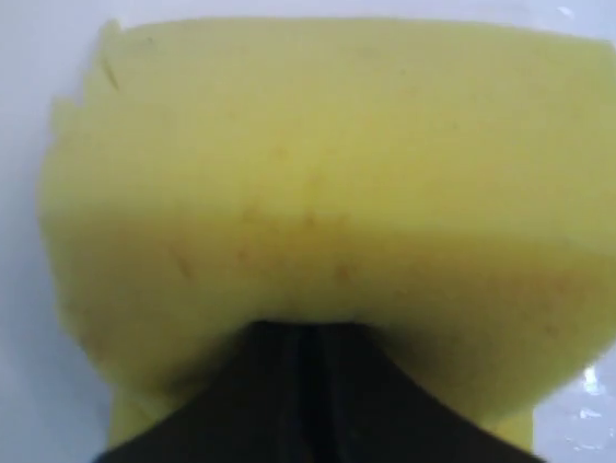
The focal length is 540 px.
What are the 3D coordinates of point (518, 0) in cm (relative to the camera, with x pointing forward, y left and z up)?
(12.4, -4.8, 5.3)

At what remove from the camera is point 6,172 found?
0.423ft

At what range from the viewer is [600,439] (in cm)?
16.9

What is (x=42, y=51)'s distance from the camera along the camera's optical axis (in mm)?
119

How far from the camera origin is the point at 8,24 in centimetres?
11.7

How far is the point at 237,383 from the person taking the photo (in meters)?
0.08

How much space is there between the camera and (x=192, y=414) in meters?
0.07

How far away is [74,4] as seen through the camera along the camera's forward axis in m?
0.12

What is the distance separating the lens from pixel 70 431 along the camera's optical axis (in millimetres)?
165

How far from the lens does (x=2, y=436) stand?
0.17 metres
